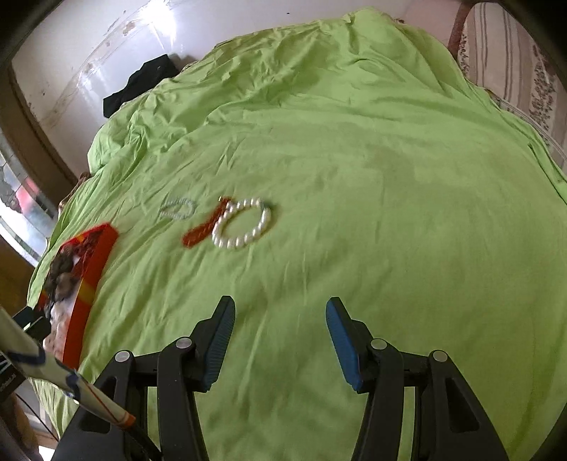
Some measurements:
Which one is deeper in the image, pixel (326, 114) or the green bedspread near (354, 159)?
pixel (326, 114)
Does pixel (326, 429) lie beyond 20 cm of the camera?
nope
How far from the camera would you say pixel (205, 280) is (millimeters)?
189 mm
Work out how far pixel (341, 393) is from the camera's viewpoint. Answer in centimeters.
10.5 cm
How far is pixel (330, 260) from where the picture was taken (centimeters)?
16.2 cm
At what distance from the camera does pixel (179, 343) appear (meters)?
0.072 m
